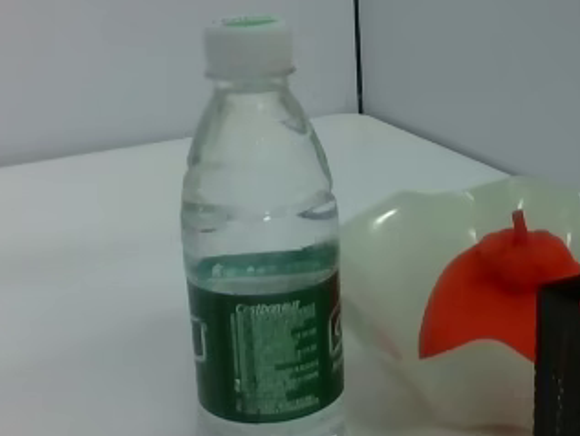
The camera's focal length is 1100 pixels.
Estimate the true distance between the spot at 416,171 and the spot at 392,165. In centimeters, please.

2.2 centimeters.

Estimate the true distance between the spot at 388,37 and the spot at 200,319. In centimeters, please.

54.9 centimeters.

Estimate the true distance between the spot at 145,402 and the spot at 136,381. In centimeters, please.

2.0 centimeters.

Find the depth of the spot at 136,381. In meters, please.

0.527 meters.

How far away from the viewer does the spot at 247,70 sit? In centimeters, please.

39.3 centimeters.

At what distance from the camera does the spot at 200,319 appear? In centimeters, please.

42.2 centimeters.

